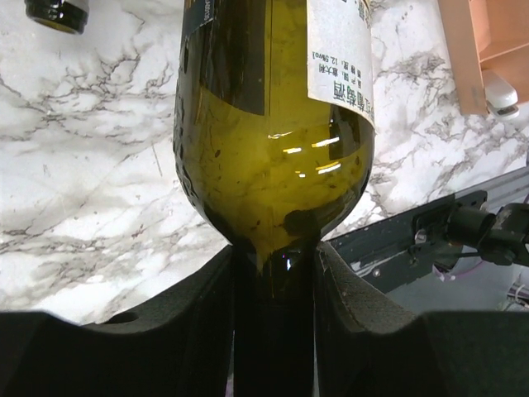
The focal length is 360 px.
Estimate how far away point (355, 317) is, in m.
0.072
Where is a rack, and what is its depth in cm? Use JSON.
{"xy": [500, 40], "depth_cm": 49.9}
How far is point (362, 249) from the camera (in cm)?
50.0
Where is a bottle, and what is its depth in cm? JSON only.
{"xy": [274, 126], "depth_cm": 10.3}
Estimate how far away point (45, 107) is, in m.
0.263
